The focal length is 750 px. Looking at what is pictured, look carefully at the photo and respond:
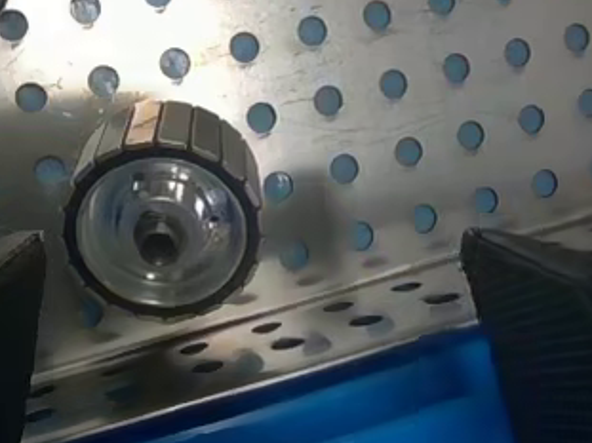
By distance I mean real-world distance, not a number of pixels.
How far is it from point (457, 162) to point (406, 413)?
3.02 inches

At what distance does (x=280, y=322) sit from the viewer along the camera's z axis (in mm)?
161

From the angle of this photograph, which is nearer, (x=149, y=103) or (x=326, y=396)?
(x=326, y=396)

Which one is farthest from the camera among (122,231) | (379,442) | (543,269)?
(122,231)

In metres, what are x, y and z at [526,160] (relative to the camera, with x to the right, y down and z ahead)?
(0.052, -0.014, 0.182)

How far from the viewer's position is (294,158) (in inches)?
6.55

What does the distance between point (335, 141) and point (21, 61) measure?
0.070m

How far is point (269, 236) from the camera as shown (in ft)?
0.547

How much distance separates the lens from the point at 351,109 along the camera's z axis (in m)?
0.168

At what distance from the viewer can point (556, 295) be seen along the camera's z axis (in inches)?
3.40

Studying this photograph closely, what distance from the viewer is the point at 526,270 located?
0.094 m

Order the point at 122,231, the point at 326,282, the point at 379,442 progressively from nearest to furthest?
the point at 379,442, the point at 122,231, the point at 326,282

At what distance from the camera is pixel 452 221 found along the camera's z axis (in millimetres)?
179

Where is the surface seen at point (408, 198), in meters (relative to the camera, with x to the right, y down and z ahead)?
(0.024, -0.005, 0.175)

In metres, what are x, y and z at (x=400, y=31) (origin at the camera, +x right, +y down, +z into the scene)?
(0.022, -0.042, 0.169)

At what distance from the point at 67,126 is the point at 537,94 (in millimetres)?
106

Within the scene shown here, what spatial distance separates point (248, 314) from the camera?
169mm

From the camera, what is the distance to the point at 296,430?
11.7 cm

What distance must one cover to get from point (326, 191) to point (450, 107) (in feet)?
0.111

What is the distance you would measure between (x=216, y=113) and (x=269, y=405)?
2.67 inches

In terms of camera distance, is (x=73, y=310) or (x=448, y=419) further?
(x=73, y=310)

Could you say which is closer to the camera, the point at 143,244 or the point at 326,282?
the point at 143,244
